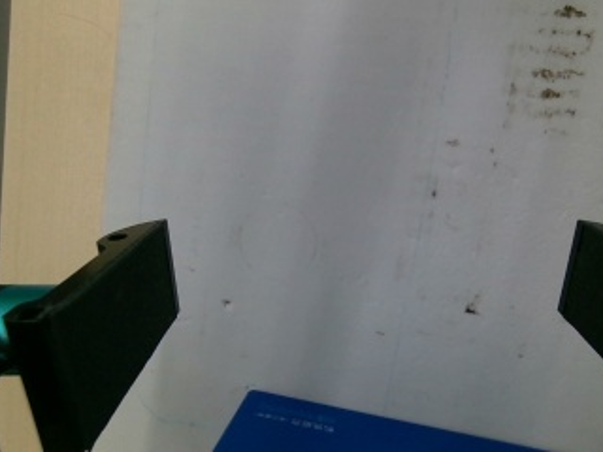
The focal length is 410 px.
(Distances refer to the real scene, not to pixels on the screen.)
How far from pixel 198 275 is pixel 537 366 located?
22.2 centimetres

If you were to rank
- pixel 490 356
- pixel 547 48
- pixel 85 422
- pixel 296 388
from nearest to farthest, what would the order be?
pixel 85 422 → pixel 547 48 → pixel 490 356 → pixel 296 388

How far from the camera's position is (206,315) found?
27.4cm

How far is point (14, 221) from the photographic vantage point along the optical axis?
1.021 ft

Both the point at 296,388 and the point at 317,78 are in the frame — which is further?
the point at 296,388

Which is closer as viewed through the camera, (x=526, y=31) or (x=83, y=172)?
(x=526, y=31)

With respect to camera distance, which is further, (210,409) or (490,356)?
(210,409)

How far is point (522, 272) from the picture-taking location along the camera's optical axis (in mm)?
237

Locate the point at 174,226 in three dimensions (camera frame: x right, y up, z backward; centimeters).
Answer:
(-8.1, -0.1, -27.1)

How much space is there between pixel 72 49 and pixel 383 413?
1.057ft

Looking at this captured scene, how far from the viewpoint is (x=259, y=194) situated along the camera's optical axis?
10.18 inches

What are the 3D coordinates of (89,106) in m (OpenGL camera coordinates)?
(-0.146, 0.083, -0.293)

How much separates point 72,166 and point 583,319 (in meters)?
0.32

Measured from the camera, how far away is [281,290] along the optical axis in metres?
0.26

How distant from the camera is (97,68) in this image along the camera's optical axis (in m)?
0.29

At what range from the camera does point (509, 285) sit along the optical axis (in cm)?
23.9

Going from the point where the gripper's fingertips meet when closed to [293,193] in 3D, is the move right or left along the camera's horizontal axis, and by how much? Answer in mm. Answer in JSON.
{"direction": "left", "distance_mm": 23}

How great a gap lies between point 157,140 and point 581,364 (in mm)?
299

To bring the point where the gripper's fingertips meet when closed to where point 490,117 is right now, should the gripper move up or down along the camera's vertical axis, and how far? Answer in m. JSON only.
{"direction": "up", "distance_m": 0.071}

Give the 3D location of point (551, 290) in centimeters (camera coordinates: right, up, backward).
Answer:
(15.1, -3.9, -23.6)

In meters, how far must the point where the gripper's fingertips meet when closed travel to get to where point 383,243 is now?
0.14

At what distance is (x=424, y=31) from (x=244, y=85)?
112 mm

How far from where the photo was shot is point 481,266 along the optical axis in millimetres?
241

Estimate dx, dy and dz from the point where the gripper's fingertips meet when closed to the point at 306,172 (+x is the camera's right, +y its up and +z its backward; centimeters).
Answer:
(-1.5, 4.0, -14.0)

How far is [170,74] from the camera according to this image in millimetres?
259

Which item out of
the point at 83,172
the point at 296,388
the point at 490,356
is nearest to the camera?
the point at 490,356

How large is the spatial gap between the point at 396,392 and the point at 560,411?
0.10 m
